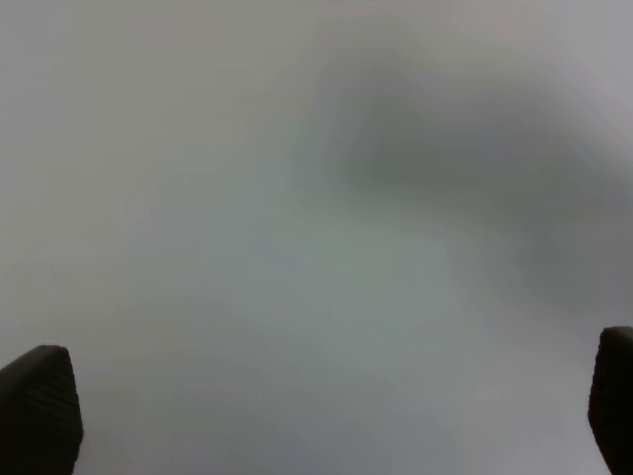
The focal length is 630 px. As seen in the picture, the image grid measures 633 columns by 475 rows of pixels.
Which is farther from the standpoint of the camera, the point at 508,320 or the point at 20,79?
the point at 20,79

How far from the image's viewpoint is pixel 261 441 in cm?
33.6

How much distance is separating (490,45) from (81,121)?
11.65 inches

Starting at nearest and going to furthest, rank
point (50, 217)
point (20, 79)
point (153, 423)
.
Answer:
point (153, 423) → point (50, 217) → point (20, 79)

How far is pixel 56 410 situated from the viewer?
0.362 feet

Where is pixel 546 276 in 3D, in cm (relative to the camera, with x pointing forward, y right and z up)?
(38.4, 14.0, -2.3)

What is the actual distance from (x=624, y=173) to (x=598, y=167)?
0.017m

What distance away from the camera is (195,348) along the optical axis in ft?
1.172

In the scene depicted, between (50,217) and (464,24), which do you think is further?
(464,24)

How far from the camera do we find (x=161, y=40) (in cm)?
46.0

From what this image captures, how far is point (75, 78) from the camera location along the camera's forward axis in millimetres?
442

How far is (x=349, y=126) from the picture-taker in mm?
429

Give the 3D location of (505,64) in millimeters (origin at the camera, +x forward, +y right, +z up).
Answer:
(458, 137, 126)

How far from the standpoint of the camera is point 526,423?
0.345 metres

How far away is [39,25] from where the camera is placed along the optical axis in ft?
1.522

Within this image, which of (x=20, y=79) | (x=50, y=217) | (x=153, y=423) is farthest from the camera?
(x=20, y=79)

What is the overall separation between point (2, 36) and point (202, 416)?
1.040 feet

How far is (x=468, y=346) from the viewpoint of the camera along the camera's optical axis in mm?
363

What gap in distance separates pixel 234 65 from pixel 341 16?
0.092 m

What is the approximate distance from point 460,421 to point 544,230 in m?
0.134

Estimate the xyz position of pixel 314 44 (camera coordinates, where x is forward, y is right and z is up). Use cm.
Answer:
(46.2, -0.1, 14.2)

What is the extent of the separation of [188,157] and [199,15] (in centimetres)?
12.7

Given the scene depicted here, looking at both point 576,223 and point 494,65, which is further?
point 494,65
